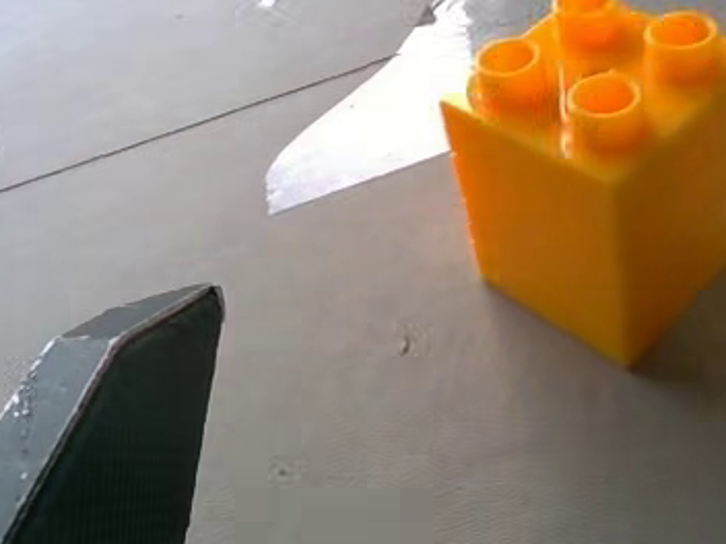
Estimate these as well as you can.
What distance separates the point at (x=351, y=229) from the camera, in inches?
6.4

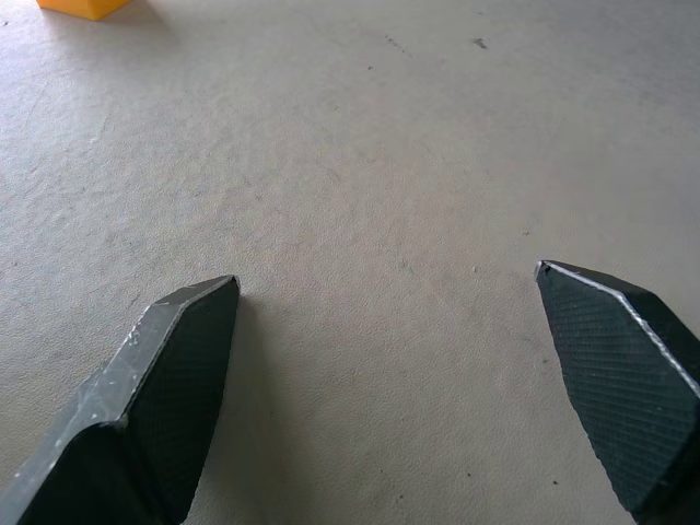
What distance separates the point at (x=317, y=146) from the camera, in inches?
5.3

